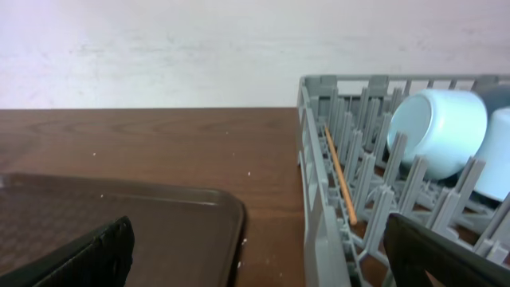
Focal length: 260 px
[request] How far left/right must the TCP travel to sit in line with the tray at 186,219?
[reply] left by 8.3 cm
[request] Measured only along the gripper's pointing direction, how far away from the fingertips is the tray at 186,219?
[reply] about 18.0 cm
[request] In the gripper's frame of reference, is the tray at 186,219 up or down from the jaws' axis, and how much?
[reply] down by 15.0 cm
